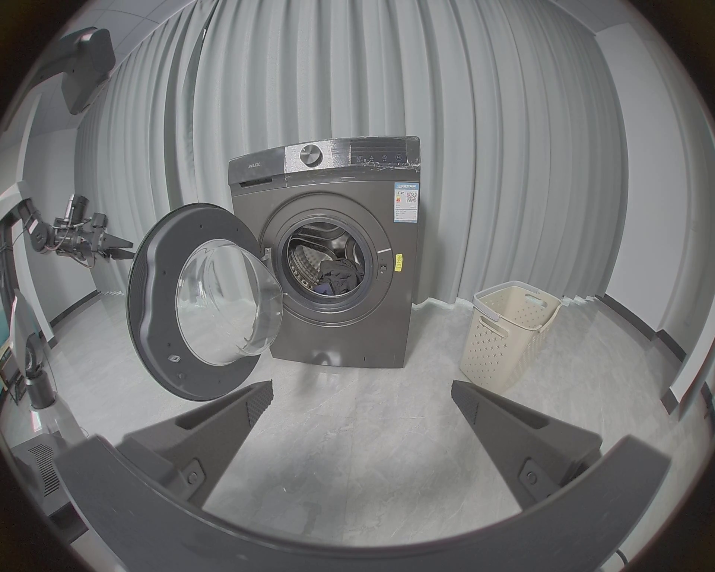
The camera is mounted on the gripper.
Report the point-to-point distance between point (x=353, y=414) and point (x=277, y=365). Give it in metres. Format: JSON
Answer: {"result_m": 0.414}
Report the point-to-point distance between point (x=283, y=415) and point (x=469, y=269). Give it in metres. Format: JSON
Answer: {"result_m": 1.275}
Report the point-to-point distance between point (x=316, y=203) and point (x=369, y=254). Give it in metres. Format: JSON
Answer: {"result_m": 0.218}
